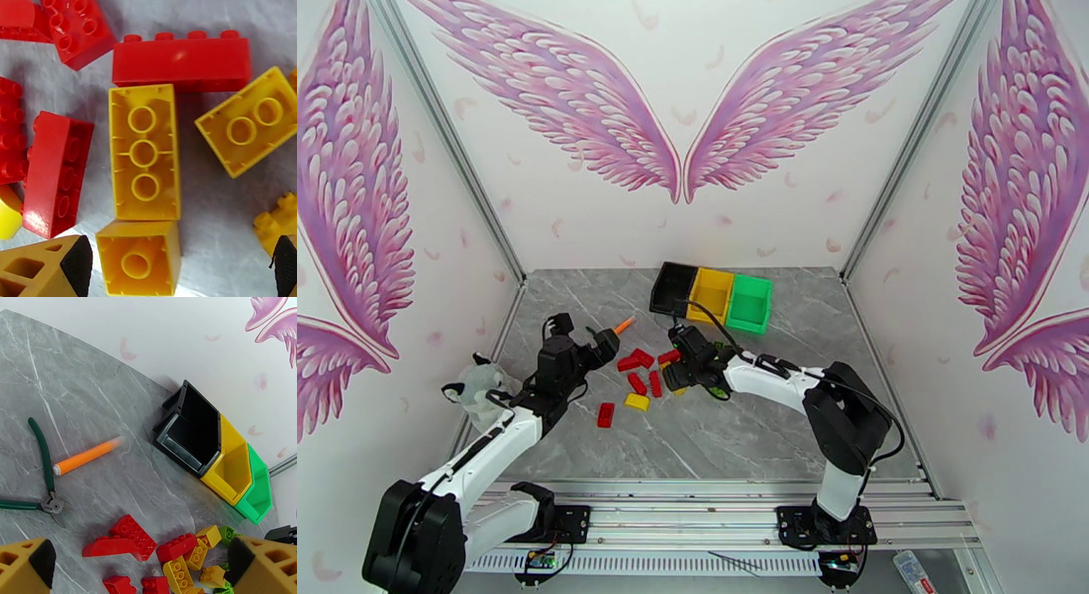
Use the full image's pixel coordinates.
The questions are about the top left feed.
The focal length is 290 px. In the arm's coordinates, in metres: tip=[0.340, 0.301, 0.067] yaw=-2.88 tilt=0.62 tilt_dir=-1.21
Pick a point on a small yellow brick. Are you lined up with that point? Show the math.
Small yellow brick: at (140, 258)
Where the gripper would land if it went straight down: (194, 215)
Error right in the picture ≈ -0.023 m
Error up in the picture ≈ -0.012 m
Picture right, in the arm's axes = (cos(yaw), sin(yaw)) = (cos(-2.88), sin(-2.88)) = (-0.966, -0.259)
Picture up, in the arm's axes = (-sin(yaw), cos(yaw)) = (0.259, -0.966)
Move = error right × picture right + error up × picture up = -0.023 × (-0.966, -0.259) + (-0.012) × (0.259, -0.966) = (0.019, 0.018) m
Target = tip + move = (0.340, 0.301) + (0.019, 0.018) = (0.359, 0.319) m
Length of the move = √(0.019² + 0.018²) = 0.026 m
Lined up (within 0.02 m)? 0.026 ≥ 0.02, so no
